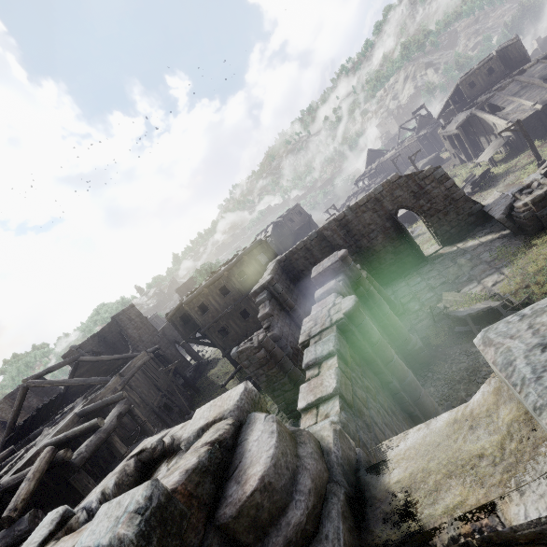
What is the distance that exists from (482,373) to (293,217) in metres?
42.1

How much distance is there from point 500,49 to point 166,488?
5804cm

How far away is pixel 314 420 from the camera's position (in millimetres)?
4425

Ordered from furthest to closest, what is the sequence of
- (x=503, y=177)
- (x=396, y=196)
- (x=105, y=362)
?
1. (x=503, y=177)
2. (x=105, y=362)
3. (x=396, y=196)

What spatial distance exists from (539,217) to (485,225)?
15.0 ft

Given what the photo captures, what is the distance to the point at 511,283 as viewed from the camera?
12.7m

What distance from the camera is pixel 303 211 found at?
5075 centimetres

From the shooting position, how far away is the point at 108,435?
12.9 m

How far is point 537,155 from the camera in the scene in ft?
71.7

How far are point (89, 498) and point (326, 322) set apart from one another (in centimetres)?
539

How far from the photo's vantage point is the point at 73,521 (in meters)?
2.04

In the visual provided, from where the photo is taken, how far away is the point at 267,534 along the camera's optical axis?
1611 millimetres

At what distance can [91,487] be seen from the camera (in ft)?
35.3

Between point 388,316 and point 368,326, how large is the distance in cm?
512

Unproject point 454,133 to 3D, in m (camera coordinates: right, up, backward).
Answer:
(21.94, 16.99, -35.75)

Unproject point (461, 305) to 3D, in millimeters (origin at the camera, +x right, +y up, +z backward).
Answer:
(8611, -1486, -13335)

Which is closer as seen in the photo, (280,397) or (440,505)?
(440,505)

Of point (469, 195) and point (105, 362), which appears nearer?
point (105, 362)

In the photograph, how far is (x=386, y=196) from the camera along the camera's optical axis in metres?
19.4

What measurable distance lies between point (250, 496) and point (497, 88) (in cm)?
4755

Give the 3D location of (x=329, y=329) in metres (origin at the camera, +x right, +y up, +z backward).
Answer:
(1.27, -1.27, -6.60)

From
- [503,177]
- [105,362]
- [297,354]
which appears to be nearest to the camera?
[297,354]

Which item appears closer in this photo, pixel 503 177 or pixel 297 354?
pixel 297 354
